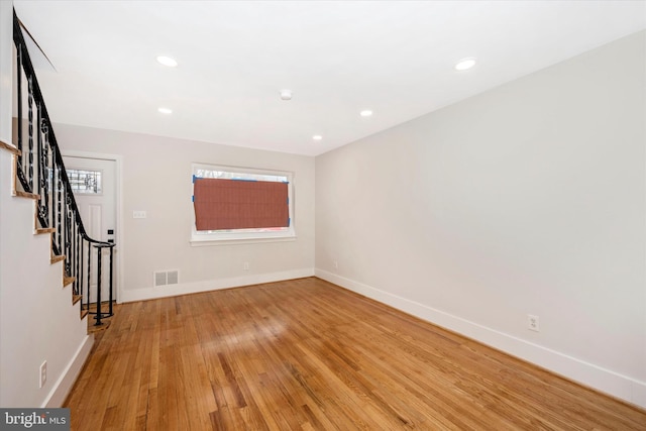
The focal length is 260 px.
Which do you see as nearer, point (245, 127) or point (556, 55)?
point (556, 55)

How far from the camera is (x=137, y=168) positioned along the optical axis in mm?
3910

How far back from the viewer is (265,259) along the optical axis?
16.2 ft

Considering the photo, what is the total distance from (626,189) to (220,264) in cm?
484

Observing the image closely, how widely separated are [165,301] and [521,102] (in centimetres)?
498

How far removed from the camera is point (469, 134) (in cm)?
275

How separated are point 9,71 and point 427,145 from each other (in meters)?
3.45

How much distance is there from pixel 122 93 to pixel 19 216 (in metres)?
1.81

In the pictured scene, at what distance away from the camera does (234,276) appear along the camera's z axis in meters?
4.62

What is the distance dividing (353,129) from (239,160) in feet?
7.05

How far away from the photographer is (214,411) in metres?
1.72

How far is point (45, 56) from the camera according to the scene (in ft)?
6.66

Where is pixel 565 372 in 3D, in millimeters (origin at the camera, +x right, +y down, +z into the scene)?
(1942, 1260, 2090)

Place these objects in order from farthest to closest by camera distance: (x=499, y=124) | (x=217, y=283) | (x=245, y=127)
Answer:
(x=217, y=283) > (x=245, y=127) > (x=499, y=124)

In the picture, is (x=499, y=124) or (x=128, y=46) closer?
(x=128, y=46)

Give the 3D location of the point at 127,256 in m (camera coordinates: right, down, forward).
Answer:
(-2.86, 0.61, 3.83)

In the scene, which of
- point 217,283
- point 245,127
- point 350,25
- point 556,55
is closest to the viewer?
point 350,25

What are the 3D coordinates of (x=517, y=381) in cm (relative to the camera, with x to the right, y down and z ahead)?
(152, 129, 204)

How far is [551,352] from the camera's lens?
7.13 ft

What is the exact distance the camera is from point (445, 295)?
2980 millimetres

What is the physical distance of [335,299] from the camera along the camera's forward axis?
4000 millimetres

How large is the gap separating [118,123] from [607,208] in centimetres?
523

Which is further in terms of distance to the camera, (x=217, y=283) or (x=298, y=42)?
(x=217, y=283)
